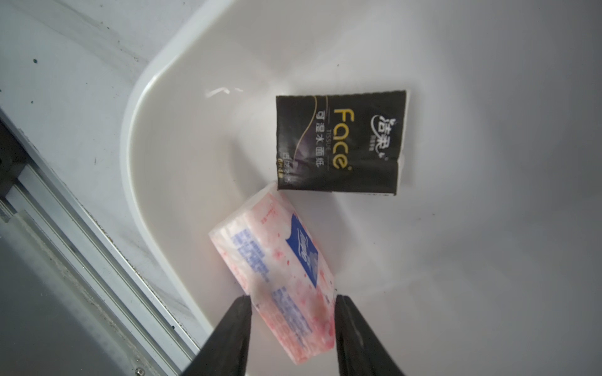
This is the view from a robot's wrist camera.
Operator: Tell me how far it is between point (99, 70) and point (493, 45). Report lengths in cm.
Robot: My estimate is 23.1 cm.
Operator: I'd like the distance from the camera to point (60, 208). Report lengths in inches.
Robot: Approximately 7.2 in.
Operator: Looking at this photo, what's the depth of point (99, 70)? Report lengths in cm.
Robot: I'd say 14.3 cm.
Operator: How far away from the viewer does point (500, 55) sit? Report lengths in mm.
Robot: The camera is 99 mm from point (500, 55).
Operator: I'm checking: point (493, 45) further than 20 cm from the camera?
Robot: no
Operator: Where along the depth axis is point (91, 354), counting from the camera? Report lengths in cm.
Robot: It's about 22.0 cm away.
